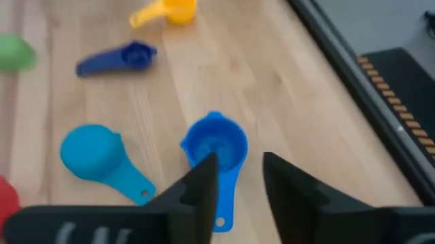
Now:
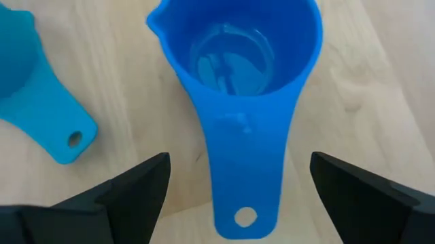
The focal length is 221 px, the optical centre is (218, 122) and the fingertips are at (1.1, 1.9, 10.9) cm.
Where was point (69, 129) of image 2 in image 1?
[141, 188]
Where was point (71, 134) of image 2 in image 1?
[142, 191]
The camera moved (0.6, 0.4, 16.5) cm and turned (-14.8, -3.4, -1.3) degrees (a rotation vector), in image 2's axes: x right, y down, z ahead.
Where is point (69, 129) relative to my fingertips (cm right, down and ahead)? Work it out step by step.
Same point in image 1: (141, 188)
Lens distortion: small
With the camera's turn undone = (141, 188) rotated by (14.8, 3.4, 1.3) degrees = (157, 127)
Disparity in x = 157 - 69 = 88 px
Pixels from centre = 157 - 218 = -61 px
Depth = (focal length · move right - pixels from centre · move ahead) / disparity = (221 · 0.6 - (-61) · 16.5) / 88 = (132.6 - (-1006.5)) / 88 = 1139.1 / 88 = 12.9 cm
Right of the camera = (x - centre x) · depth / focal length = (69 - 218) · 12.9 / 221 = -8.7 cm
Down from the camera = (y - centre y) · depth / focal length = (129 - 122) · 12.9 / 221 = 0.4 cm
Offset = (right, down, depth) - fingertips = (-8.7, 0.4, 12.9) - (1.1, 1.9, 10.9) = (-9.8, -1.5, 2.0) cm
Between the fingers? no
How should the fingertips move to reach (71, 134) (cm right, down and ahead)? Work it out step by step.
Same point in image 1: (142, 191)
Lens distortion: small
With the camera's turn undone = (142, 191) rotated by (14.8, 3.4, 1.3) degrees = (159, 130)
Disparity in x = 159 - 71 = 88 px
Pixels from centre = 159 - 218 = -59 px
Depth = (focal length · move right - pixels from centre · move ahead) / disparity = (221 · 0.6 - (-59) · 16.5) / 88 = (132.6 - (-973.5)) / 88 = 1106.1 / 88 = 12.6 cm
Right of the camera = (x - centre x) · depth / focal length = (71 - 218) · 12.6 / 221 = -8.4 cm
Down from the camera = (y - centre y) · depth / focal length = (134 - 122) · 12.6 / 221 = 0.7 cm
Offset = (right, down, depth) - fingertips = (-8.4, 0.7, 12.6) - (1.1, 1.9, 10.9) = (-9.5, -1.2, 1.7) cm
Between the fingers? no
